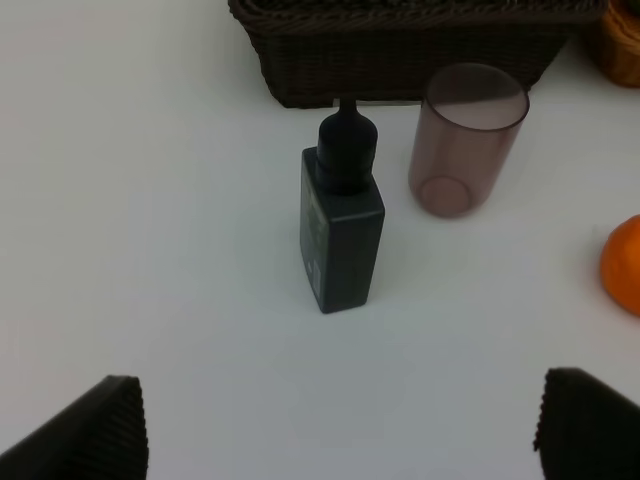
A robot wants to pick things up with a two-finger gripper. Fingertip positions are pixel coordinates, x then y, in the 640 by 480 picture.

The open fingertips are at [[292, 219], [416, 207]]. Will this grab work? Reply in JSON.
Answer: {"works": false, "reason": "misses"}

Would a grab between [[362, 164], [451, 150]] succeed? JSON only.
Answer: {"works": false, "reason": "finger_hits_object"}

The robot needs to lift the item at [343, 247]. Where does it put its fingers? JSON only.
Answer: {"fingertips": [[299, 176], [392, 160]]}

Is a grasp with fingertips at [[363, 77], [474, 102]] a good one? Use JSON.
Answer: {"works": false, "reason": "finger_hits_object"}

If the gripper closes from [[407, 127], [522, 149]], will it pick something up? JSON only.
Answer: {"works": true}

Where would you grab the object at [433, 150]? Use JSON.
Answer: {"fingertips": [[403, 114], [530, 148]]}

